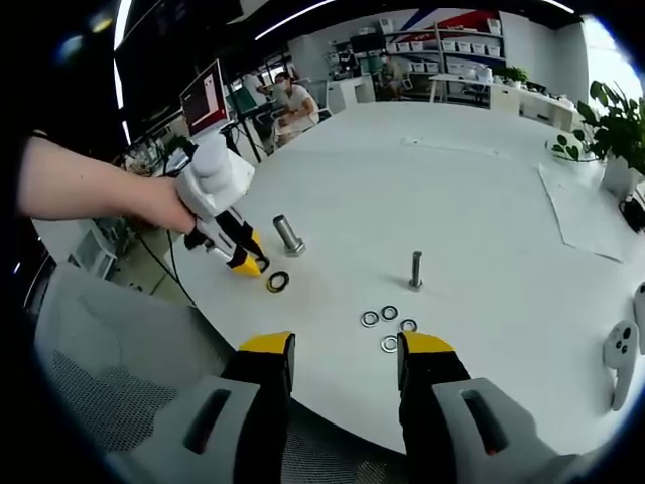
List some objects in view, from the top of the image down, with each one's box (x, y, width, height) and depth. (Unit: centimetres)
- metal bolt: [273, 214, 32, 43], 31.2 cm
- metal bolt: [409, 251, 13, 40], 22.7 cm
- small metal washer: [361, 311, 18, 17], 22.5 cm
- small metal washer: [399, 319, 19, 13], 20.7 cm

